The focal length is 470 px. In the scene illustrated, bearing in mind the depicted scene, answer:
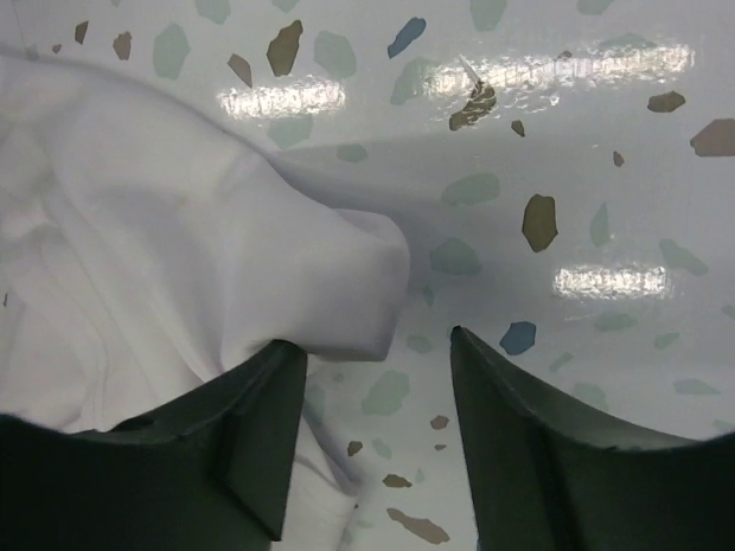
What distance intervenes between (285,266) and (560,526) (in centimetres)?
10.6

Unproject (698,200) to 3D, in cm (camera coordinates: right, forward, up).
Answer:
(11.0, 15.0, 2.5)

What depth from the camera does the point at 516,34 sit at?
0.152 meters

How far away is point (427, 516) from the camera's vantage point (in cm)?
21.5

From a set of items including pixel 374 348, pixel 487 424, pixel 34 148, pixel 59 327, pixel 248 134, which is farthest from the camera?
pixel 59 327

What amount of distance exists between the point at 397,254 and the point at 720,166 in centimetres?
10.8

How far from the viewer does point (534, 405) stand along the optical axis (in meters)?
0.083

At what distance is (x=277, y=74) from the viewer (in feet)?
0.586

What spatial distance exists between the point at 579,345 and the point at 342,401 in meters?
0.103

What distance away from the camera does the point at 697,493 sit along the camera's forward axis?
0.039 m

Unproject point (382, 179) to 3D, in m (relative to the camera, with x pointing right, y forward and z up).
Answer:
(0.006, 0.178, 0.036)

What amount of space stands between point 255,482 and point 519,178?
129 mm

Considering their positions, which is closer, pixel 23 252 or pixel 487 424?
pixel 487 424

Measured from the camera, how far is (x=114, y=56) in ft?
0.642

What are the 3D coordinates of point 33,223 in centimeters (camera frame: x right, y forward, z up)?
(-16.4, 23.2, 2.6)

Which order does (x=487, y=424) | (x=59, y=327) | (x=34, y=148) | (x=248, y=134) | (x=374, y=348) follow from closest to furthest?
(x=487, y=424)
(x=374, y=348)
(x=248, y=134)
(x=34, y=148)
(x=59, y=327)

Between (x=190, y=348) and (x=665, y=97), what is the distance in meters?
0.177

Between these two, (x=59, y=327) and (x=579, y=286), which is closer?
(x=579, y=286)

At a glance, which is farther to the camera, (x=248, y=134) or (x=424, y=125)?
(x=248, y=134)

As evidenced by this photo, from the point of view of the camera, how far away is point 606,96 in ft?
0.491

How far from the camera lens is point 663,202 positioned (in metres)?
0.153

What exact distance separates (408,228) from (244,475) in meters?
0.116

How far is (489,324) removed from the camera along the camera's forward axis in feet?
0.595
